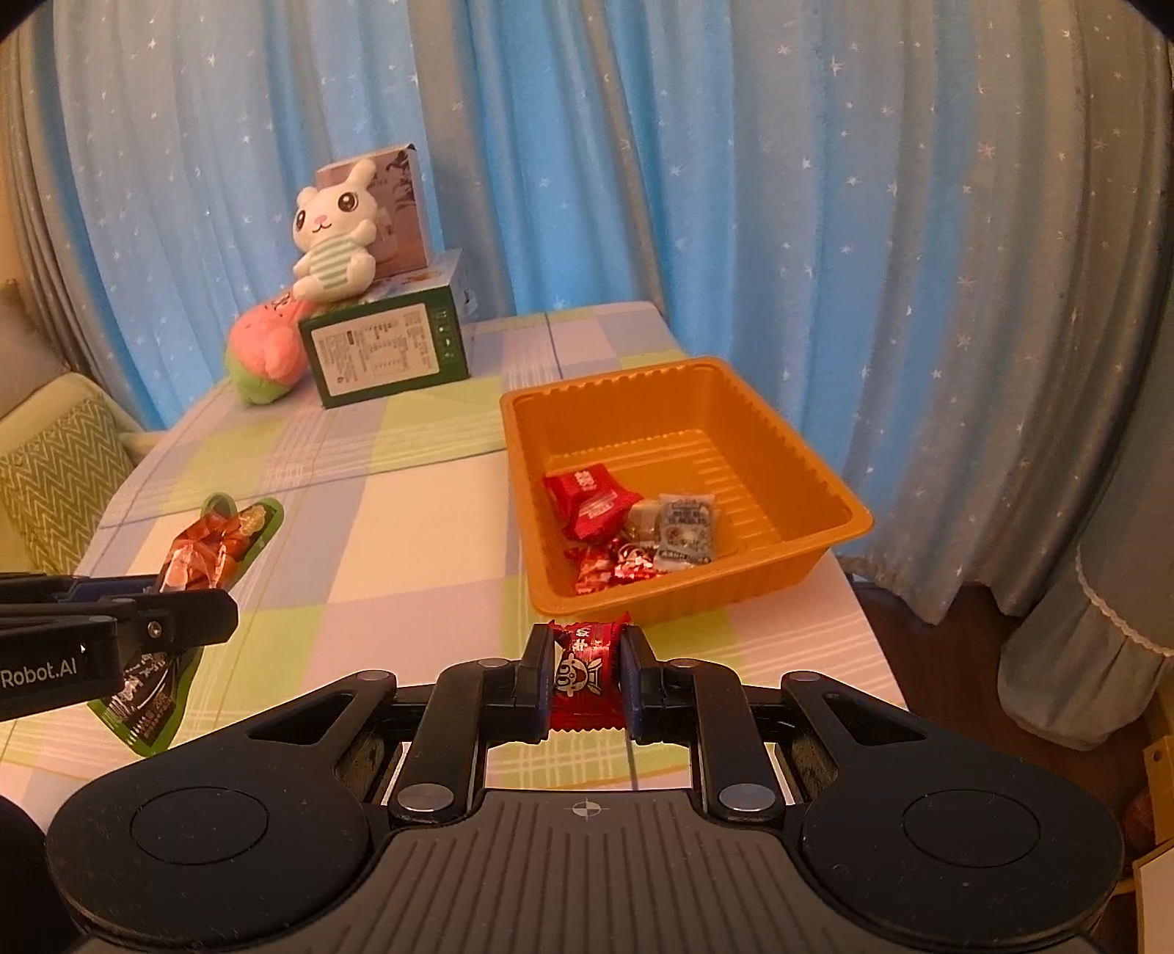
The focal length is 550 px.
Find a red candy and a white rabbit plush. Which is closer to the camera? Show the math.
Red candy: pixel (588, 647), depth ≈ 12.6 cm
White rabbit plush: pixel (336, 220), depth ≈ 57.5 cm
Comparison: 12.6 < 57.5
Closer to the camera: red candy
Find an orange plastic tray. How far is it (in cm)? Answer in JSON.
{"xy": [682, 425], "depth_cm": 53.4}
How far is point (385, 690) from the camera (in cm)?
8.5
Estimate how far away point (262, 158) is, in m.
0.771
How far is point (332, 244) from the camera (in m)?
0.587
